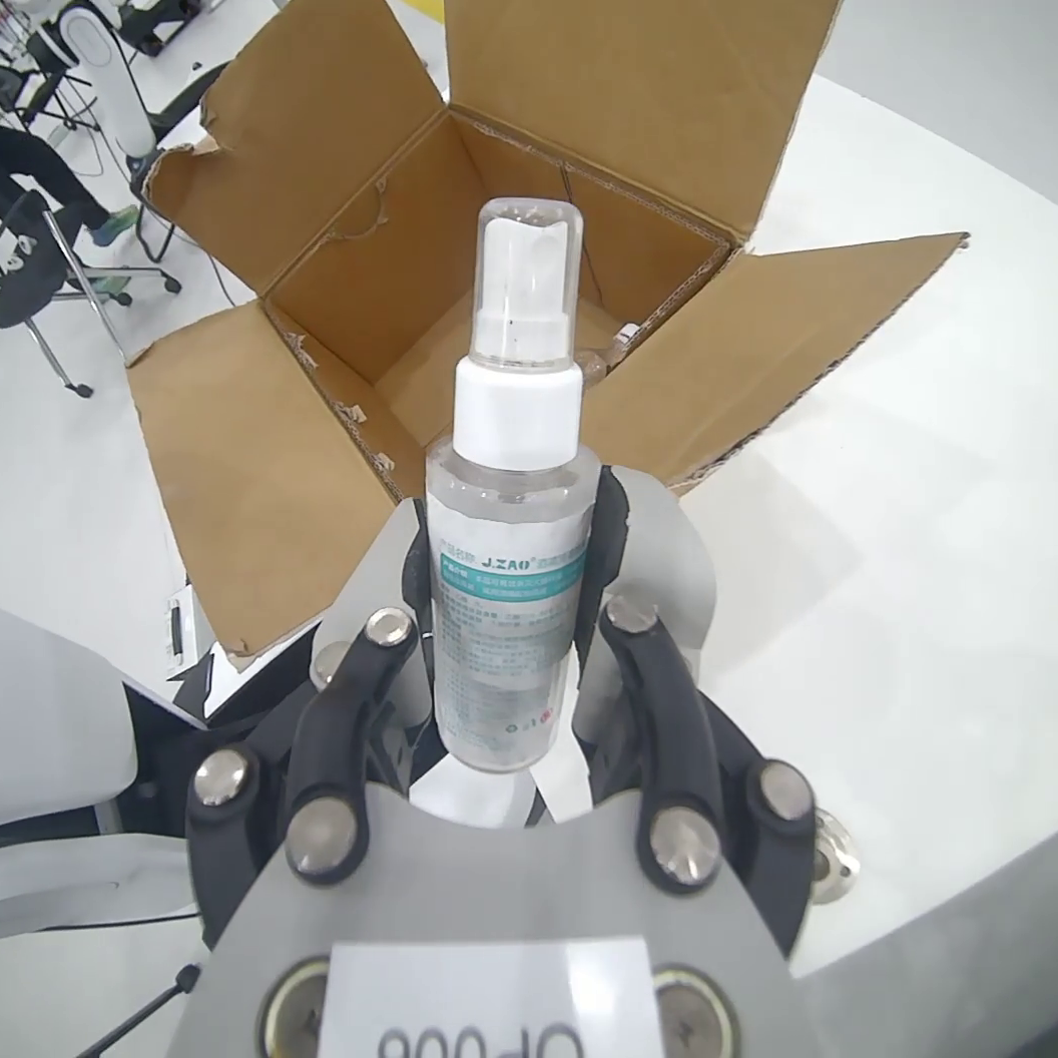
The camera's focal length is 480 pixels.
Operator: Need the white cap's length. (Unit: cm)
Robot: 4.8 centimetres
Operator: How far does the camera sit from the box? (Unit: cm)
Robot: 33.0 centimetres
Operator: Verify: width of the white cap > 4.7 centimetres?
Robot: no
Operator: To pick up the white-capped spray bottle, how wide is it across? (Unit: cm)
Robot: 3.5 centimetres
